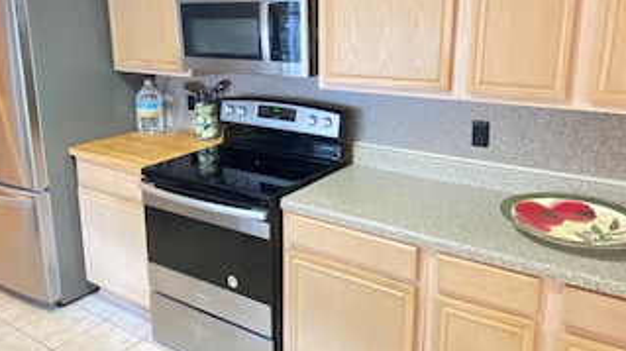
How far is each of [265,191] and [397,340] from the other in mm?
724

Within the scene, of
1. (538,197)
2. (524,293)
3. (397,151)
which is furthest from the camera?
(397,151)

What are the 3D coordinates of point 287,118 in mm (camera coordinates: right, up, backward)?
(-121, 281, -2517)

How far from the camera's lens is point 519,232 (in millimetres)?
1734

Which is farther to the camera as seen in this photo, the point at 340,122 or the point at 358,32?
the point at 340,122

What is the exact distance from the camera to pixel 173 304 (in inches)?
98.1

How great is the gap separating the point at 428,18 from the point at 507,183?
73 centimetres

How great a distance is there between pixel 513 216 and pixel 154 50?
188cm

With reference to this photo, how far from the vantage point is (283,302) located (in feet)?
7.08

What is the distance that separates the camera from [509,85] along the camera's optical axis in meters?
1.74

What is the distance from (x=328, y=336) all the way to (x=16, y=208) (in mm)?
1803

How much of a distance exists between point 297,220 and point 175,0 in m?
1.24

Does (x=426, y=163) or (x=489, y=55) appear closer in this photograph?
(x=489, y=55)

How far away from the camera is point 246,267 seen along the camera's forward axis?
2.16 metres

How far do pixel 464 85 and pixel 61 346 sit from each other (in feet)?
7.39

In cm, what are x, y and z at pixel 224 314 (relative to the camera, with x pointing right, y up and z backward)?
(-38, -59, -232)

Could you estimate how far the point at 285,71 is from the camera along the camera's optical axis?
2.17 m

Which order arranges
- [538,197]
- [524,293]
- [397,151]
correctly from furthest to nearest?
1. [397,151]
2. [538,197]
3. [524,293]

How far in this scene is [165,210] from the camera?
234cm

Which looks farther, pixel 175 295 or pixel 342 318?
pixel 175 295

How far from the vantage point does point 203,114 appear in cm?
283

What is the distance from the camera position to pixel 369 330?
197cm

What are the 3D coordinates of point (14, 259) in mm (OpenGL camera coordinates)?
(-1617, -447, -2912)
